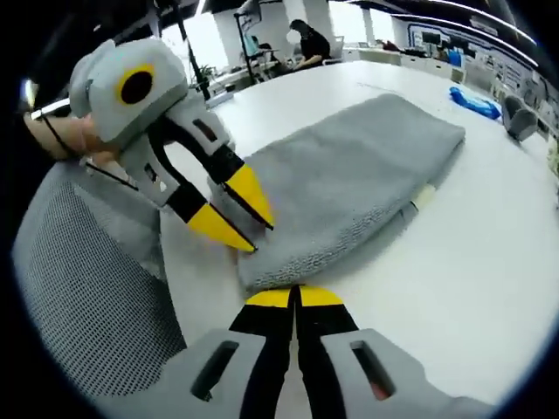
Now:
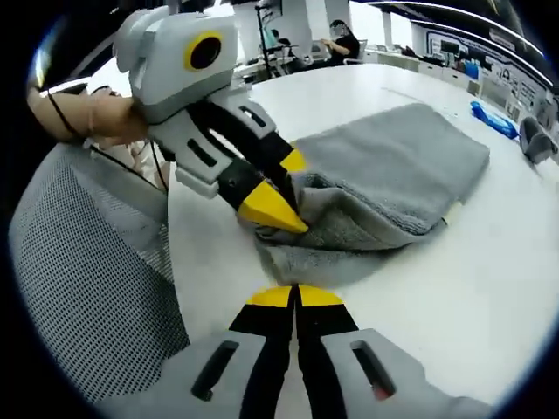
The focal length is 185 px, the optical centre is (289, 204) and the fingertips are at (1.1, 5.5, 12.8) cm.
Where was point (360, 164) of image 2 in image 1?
[327, 160]
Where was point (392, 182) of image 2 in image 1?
[358, 174]
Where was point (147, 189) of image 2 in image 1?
[143, 201]
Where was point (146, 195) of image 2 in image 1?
[142, 206]
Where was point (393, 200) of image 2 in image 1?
[357, 192]
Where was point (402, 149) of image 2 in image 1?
[369, 141]
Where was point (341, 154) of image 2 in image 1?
[310, 152]
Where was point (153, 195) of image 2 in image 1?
[149, 207]
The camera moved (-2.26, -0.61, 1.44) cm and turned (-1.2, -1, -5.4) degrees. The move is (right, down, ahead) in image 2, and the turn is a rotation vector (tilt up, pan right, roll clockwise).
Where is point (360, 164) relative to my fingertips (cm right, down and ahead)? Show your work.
Same point in image 1: (327, 160)
Lens distortion: too large to triangulate
Depth ≈ 17.9 cm
Right of the camera ≈ 7.4 cm
Down from the camera ≈ -4.1 cm
Offset = (right, down, depth) - fingertips = (7.4, -4.1, 17.9) - (1.1, 5.5, 12.8) = (6.3, -9.6, 5.1) cm
Between the fingers? no
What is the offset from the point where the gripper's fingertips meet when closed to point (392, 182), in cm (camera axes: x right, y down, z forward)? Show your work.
Same point in image 1: (358, 174)
Lens distortion: too large to triangulate
Depth ≈ 15.2 cm
Right of the camera ≈ 9.6 cm
Down from the camera ≈ -2.0 cm
Offset = (right, down, depth) - fingertips = (9.6, -2.0, 15.2) - (1.1, 5.5, 12.8) = (8.5, -7.5, 2.4) cm
Between the fingers? no
